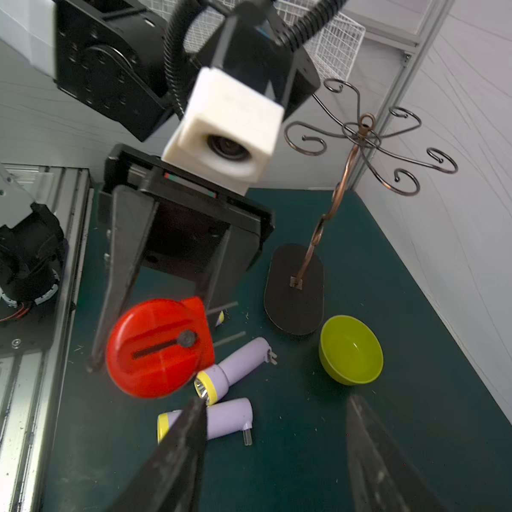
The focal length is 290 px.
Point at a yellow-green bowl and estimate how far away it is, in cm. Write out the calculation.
Location: (349, 344)
Endpoints: (319, 350), (381, 350)
Apparent span = 381 - 319 = 62 px
Actual span ≈ 11.3 cm
Depth = focal length * actual span / apparent span = 290 * 11.3 / 62 = 52.9 cm
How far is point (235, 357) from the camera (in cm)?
44.9
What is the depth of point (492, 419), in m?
0.548
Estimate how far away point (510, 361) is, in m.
0.553
